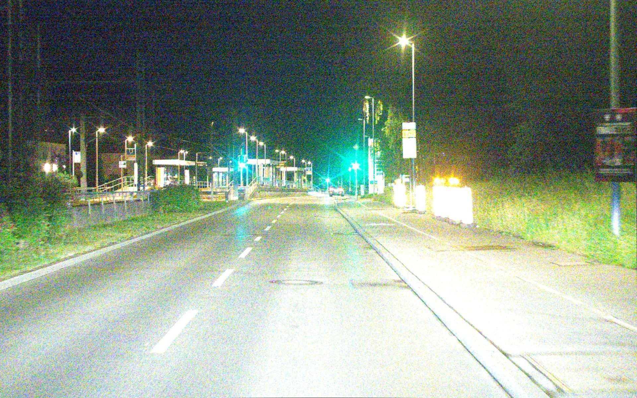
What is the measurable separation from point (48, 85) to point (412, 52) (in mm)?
44546

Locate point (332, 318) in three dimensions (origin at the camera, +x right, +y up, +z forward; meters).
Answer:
(0.18, -1.35, 12.46)

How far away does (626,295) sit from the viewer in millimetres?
13684

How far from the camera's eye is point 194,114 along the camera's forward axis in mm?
74876

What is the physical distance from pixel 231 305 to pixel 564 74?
3824 centimetres

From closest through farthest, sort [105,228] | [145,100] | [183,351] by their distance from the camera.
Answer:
[183,351], [105,228], [145,100]

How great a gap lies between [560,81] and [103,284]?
34.3 metres

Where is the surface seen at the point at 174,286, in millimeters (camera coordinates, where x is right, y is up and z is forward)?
(-1979, -1267, 15879)

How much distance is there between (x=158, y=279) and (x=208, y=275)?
1123 mm

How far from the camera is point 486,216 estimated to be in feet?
116

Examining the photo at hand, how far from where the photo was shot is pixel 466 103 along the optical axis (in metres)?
75.8

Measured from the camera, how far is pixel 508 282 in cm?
1588

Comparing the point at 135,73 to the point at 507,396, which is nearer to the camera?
the point at 507,396

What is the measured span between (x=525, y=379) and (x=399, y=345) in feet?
7.97

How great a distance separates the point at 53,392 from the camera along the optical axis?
319 inches

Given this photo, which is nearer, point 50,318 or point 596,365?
point 596,365

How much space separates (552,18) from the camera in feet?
155

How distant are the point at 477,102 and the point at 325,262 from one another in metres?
54.0

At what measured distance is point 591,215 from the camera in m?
23.7

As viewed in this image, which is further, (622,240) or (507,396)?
(622,240)

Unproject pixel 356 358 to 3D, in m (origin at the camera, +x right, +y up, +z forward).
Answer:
(0.35, -1.40, 9.84)

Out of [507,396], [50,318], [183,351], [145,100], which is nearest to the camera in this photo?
[507,396]

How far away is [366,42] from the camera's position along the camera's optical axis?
2776 inches
